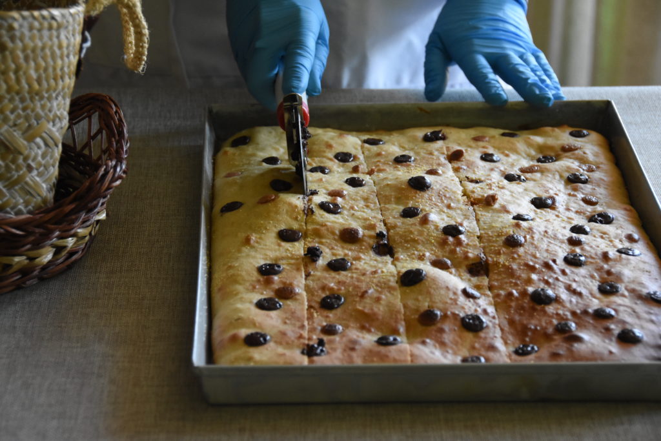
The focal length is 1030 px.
Looking through the camera, the knife at 295,129 is about 113 cm away.
The depth of the spot at 507,13 is 141 cm.
Depth-wise, of the spot at 524,198 and the spot at 589,351, the nearer is the spot at 589,351.
Along the camera's viewing axis, the spot at 111,290 is 108 cm out.
